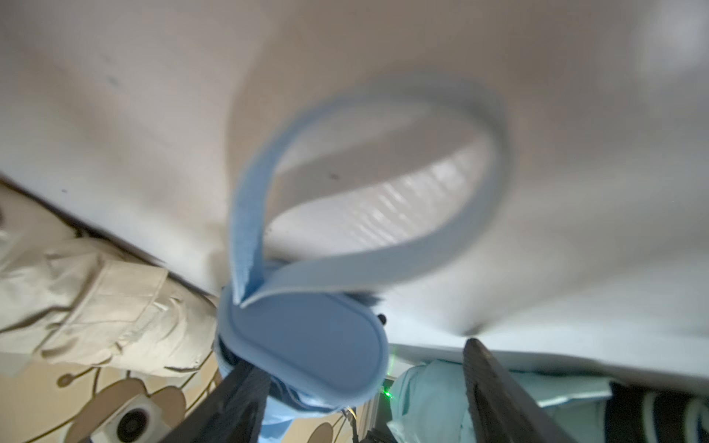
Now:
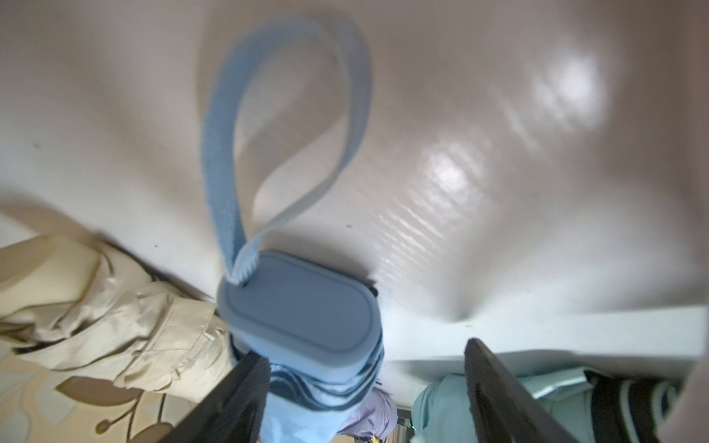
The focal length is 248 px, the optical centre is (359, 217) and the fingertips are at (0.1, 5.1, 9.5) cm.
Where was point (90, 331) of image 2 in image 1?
out of view
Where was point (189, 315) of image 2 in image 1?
[130, 282]
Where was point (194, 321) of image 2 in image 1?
[137, 289]
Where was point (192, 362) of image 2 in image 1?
[138, 335]
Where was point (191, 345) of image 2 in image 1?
[135, 316]
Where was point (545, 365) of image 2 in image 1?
[553, 367]
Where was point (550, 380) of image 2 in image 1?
[564, 390]
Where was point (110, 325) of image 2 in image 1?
[5, 292]
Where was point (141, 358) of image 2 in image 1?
[62, 332]
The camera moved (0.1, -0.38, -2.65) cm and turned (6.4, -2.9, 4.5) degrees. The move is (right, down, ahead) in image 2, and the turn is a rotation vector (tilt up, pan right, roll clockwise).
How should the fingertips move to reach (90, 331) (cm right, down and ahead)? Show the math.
Same point in image 1: out of view, so can't triangulate
Depth ≈ 10.8 cm
Right of the camera ≈ -11.8 cm
Down from the camera ≈ 4.7 cm
From the fingertips = (right, down, depth) − fingertips = (-11.8, 4.7, 10.8) − (0.1, 5.1, 9.5) = (-11.9, -0.4, 1.3) cm
Between the fingers? no
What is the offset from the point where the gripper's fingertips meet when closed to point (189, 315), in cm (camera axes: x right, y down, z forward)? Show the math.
Same point in image 1: (130, 282)
Lens distortion: small
With the camera's turn undone = (130, 282) rotated by (-6.4, 2.9, -4.5) degrees = (151, 326)
Parallax in x = 151 − 189 = -38 px
Pixels from centre = 151 − 359 = -208 px
Depth = (focal length × move right − pixels from centre × move ahead) / parallax = (248 × 0.1 − (-208) × (-2.65)) / (-38) = (24.8 − 551.2) / (-38) = -526.4 / (-38) = 13.9 cm
Right of the camera ≈ -9.6 cm
Down from the camera ≈ 5.1 cm
From the fingertips = (right, down, depth) − fingertips = (-9.6, 5.1, 13.9) − (0.1, 5.1, 9.5) = (-9.7, 0.0, 4.4) cm
Between the fingers? no
